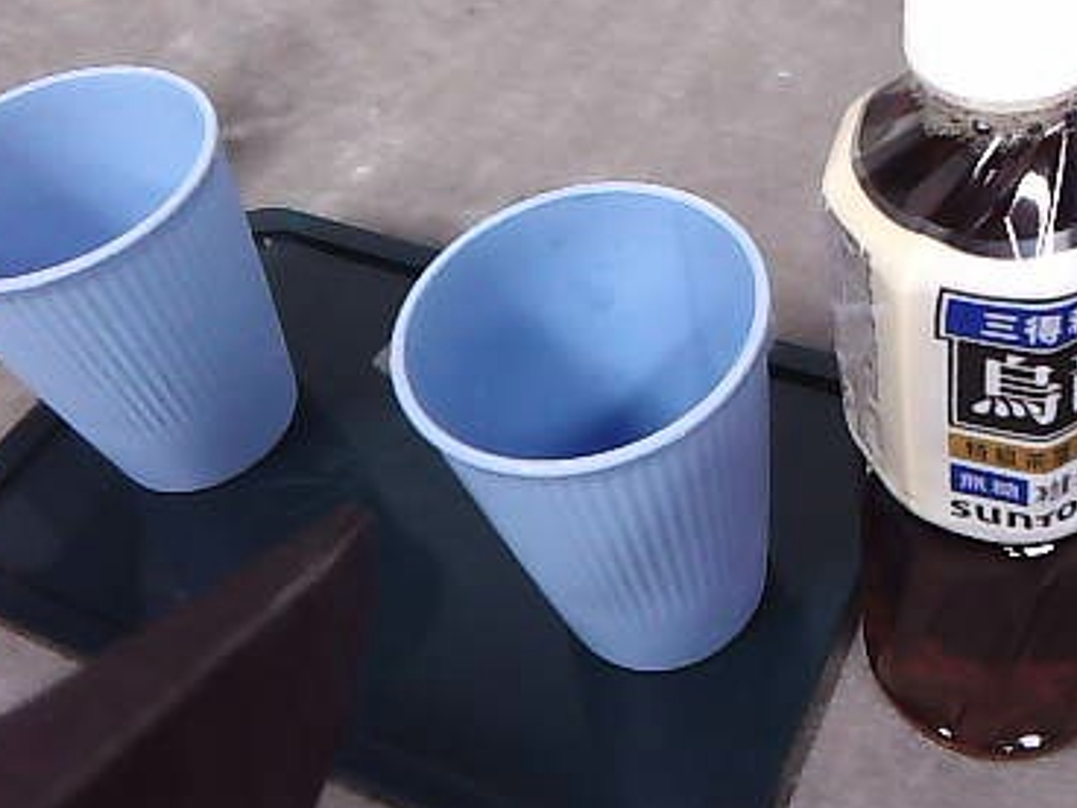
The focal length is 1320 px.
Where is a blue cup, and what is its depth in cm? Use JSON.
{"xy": [580, 343], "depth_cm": 33.9}
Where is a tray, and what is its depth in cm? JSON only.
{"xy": [639, 788], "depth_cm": 31.7}
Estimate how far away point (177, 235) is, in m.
0.330
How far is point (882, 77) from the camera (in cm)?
49.6
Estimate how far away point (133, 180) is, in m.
0.379
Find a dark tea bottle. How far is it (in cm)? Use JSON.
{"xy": [1005, 182], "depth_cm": 20.2}
